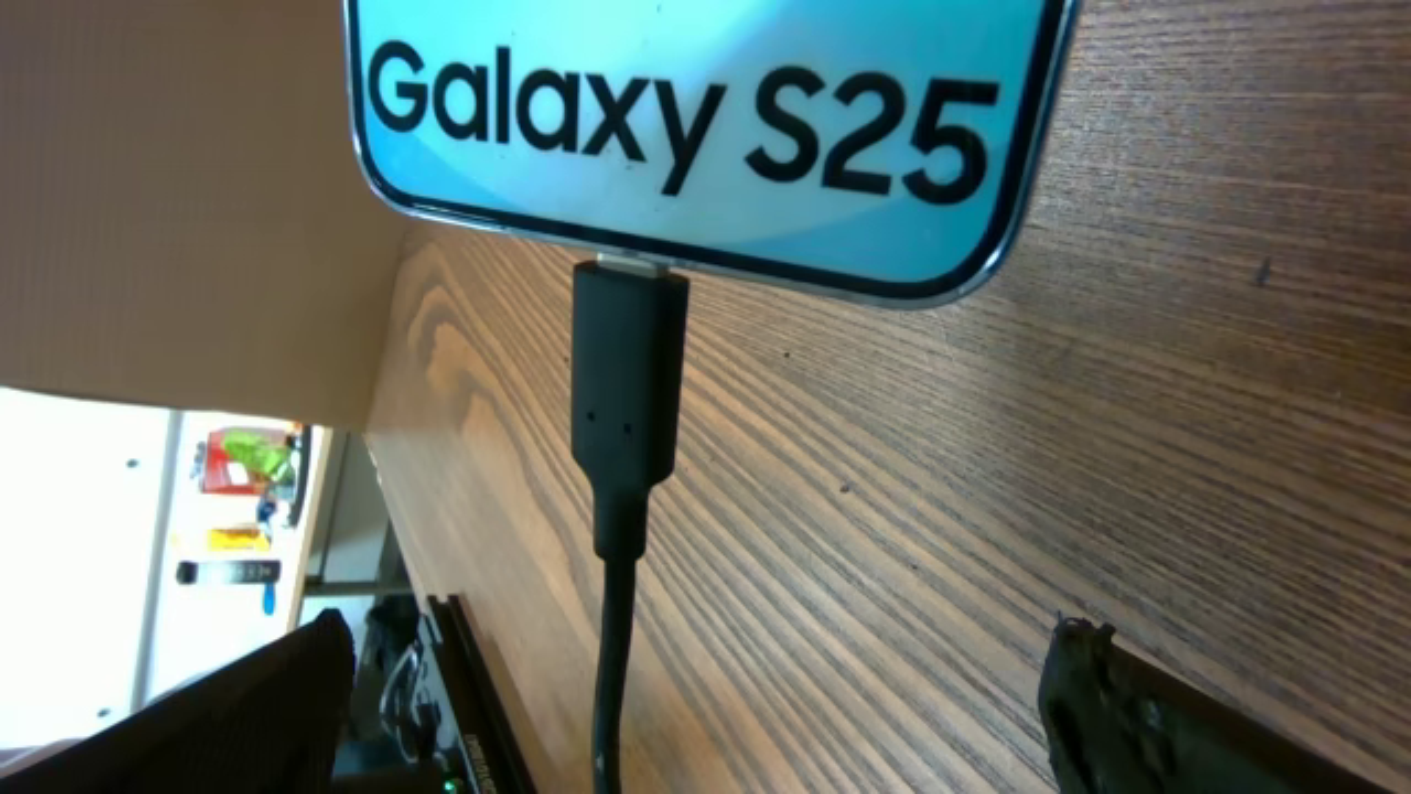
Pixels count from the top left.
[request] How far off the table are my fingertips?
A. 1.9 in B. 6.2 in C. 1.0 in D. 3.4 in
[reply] D.
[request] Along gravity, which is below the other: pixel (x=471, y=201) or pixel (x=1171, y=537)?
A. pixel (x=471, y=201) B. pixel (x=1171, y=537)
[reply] B.
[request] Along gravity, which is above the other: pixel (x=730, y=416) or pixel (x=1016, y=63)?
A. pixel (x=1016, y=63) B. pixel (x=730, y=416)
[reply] A.
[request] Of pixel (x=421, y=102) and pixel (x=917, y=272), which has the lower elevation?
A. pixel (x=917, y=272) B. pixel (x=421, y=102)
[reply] A.
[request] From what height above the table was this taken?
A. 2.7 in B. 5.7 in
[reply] B.
